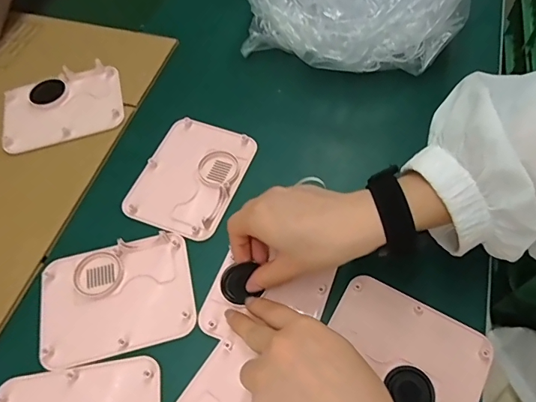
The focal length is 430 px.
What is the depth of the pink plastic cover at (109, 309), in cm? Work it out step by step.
Edge pixels: (39, 322), (191, 280)
True size ≈ 13.6 cm
Size in the image = √((191 - 39)² + (322 - 280)²) = 158 px
Distance from the camera = focal length · true size / size in the image = 430 · 13.6 / 158 = 37.0 cm
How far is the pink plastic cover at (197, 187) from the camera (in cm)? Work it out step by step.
Edge pixels: (218, 127), (164, 230)
True size ≈ 11.7 cm
Size in the image = √((218 - 164)² + (230 - 127)²) = 116 px
Distance from the camera = focal length · true size / size in the image = 430 · 11.7 / 116 = 43.4 cm
